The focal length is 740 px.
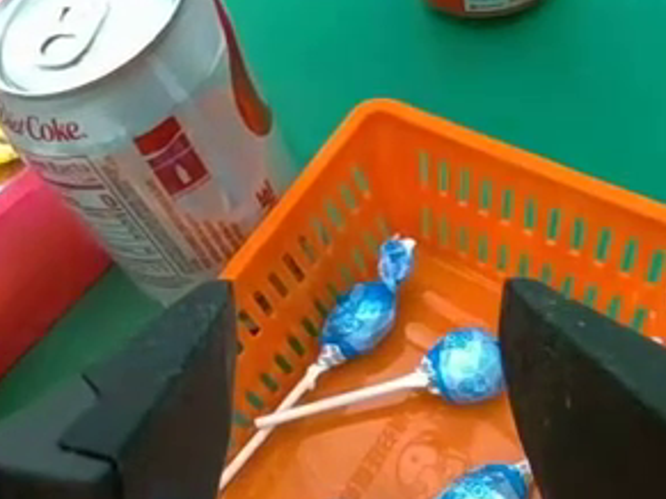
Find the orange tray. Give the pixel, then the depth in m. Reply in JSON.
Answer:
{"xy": [609, 246], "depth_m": 0.211}

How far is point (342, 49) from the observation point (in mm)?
323

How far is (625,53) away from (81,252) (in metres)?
0.219

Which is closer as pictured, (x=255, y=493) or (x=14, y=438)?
(x=14, y=438)

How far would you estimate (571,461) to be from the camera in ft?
0.290

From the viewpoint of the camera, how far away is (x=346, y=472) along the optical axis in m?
0.225

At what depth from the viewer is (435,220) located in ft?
0.809

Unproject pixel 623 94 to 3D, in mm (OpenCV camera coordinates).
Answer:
(107, -58, 278)

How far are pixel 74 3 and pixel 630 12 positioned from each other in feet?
0.723

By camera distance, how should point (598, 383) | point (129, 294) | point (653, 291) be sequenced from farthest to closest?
point (129, 294)
point (653, 291)
point (598, 383)

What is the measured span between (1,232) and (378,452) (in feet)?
0.448

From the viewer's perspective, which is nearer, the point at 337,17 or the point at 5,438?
the point at 5,438

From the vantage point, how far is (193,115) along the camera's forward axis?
0.609 feet

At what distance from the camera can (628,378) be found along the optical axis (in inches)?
3.12

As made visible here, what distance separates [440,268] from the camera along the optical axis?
254 millimetres

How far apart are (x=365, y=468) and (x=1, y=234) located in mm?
135

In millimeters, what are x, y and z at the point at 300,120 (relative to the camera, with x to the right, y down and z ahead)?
(-14, -54, 307)

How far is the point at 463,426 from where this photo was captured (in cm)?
22.5
